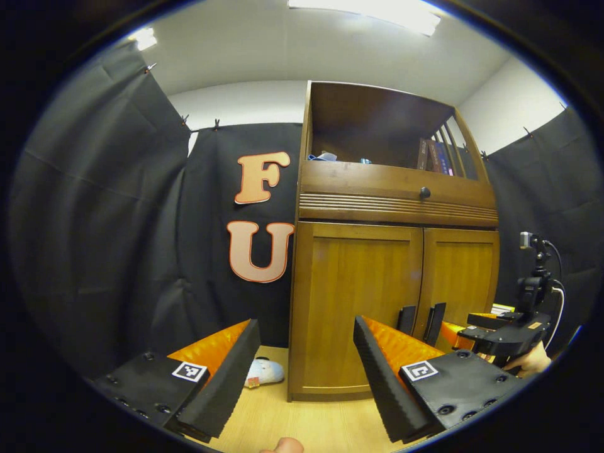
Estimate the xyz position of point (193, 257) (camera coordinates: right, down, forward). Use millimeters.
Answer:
(-527, 165, 866)

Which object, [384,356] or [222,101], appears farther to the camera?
[222,101]

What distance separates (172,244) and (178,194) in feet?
0.936

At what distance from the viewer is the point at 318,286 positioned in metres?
0.384

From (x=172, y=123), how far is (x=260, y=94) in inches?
42.23

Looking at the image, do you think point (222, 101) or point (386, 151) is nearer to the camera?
point (386, 151)

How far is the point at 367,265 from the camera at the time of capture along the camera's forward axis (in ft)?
1.273

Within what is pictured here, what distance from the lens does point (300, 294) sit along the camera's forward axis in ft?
1.249

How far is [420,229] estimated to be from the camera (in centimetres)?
39.2

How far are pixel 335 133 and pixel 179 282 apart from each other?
3.537 ft

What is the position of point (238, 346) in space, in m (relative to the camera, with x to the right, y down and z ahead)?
(-0.038, 0.080, 0.095)

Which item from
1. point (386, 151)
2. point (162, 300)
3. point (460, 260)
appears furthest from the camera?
point (386, 151)

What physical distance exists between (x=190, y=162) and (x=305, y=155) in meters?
0.841

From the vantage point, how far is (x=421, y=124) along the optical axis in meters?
0.674

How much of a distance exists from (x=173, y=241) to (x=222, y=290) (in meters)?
0.367

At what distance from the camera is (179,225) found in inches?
33.19

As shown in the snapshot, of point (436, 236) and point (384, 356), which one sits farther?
point (436, 236)

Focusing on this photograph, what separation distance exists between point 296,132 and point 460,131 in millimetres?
870

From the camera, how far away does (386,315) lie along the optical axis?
0.371 meters

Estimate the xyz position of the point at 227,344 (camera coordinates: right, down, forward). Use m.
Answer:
(-0.046, 0.080, 0.096)

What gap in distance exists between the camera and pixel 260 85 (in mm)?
1542

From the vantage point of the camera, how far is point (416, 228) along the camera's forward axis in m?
0.392

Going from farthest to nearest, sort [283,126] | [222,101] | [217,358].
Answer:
[222,101]
[283,126]
[217,358]
